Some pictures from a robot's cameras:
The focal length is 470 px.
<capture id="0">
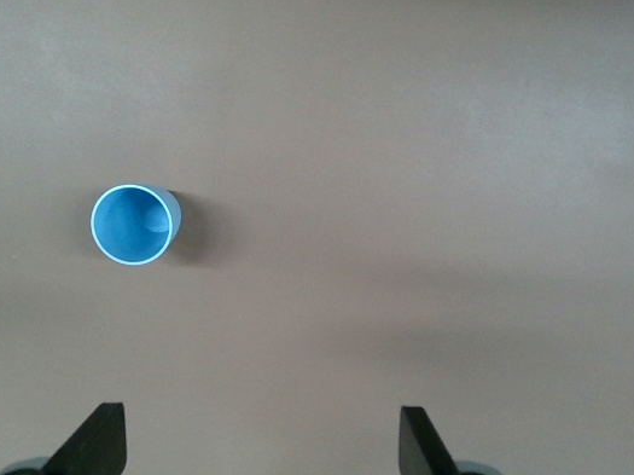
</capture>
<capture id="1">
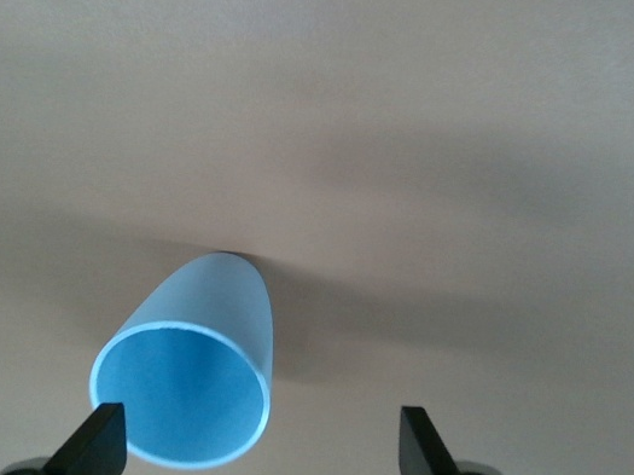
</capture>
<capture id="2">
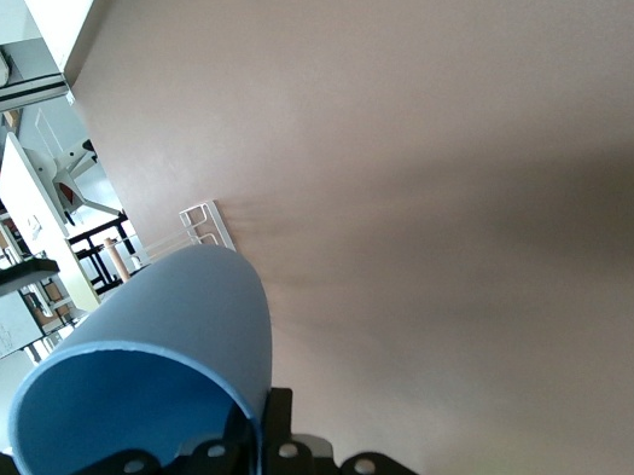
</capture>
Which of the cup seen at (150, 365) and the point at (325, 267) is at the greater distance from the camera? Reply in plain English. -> The more distant is the point at (325, 267).
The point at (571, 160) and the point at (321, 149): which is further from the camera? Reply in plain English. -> My answer is the point at (321, 149).
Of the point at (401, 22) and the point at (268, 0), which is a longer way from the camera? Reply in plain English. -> The point at (268, 0).
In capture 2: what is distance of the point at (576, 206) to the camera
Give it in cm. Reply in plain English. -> Depth: 36.1 cm.
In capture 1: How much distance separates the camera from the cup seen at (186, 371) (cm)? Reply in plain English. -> It's about 25.7 cm away.
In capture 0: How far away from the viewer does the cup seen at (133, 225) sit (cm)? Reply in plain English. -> About 52.1 cm.
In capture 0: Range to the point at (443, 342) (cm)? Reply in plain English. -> 60.1 cm or so.
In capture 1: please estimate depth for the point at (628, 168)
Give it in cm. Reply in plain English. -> Looks like 26.3 cm.
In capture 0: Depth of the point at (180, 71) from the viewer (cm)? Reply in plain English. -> Approximately 51.9 cm.
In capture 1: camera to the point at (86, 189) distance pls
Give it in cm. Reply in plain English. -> Roughly 26.5 cm.
